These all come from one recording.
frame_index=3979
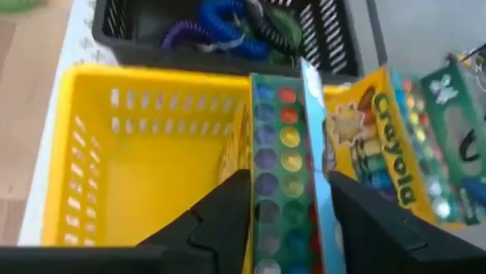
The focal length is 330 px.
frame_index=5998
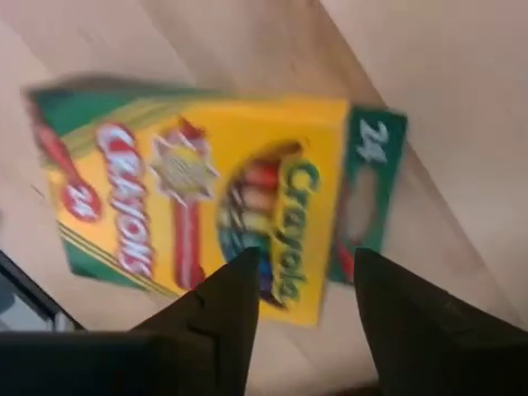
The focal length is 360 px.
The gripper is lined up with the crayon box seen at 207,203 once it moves 3.3 centimeters to the left and 1.6 centimeters up.
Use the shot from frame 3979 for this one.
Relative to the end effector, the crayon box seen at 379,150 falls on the right.
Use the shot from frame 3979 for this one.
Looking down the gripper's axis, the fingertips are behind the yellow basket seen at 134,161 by 6.9 centimeters.
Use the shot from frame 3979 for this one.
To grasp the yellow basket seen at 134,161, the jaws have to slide left.
